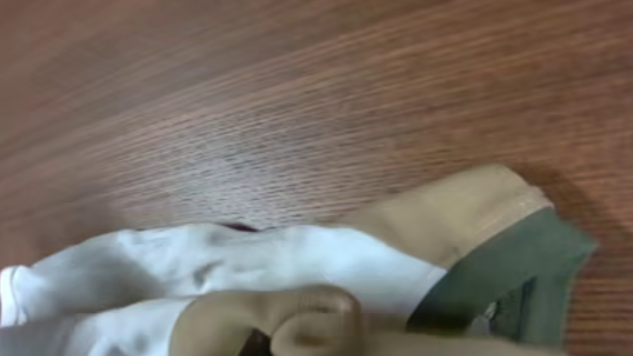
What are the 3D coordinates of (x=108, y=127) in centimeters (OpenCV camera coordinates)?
(-11.8, -2.9, 24.7)

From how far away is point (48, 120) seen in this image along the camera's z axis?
0.894 feet

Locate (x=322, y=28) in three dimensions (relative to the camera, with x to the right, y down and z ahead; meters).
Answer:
(0.002, -0.063, 0.190)

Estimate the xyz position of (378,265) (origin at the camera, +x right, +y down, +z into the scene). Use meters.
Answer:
(0.021, 0.031, 0.158)

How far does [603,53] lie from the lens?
0.14 m

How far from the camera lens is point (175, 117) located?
8.79 inches

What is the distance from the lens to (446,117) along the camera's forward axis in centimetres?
16.4

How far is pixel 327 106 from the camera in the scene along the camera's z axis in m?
0.19

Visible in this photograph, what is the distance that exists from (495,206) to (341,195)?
58 millimetres

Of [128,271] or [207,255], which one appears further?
[128,271]

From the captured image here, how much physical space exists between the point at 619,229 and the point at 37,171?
0.991 feet

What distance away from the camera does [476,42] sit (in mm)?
161

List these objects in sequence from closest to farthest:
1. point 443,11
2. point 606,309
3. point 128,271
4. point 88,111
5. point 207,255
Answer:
point 606,309 < point 443,11 < point 207,255 < point 128,271 < point 88,111

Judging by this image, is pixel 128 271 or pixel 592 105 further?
pixel 128 271

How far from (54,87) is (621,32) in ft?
0.95

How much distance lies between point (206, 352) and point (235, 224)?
93 millimetres

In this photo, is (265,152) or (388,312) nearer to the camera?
(388,312)

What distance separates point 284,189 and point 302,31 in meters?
0.07

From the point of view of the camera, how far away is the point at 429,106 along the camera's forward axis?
0.548ft

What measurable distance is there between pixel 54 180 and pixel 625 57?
28.7cm

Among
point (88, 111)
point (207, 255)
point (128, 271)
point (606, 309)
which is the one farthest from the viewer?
point (88, 111)

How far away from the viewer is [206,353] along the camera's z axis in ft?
0.37

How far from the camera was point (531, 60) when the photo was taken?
153 millimetres
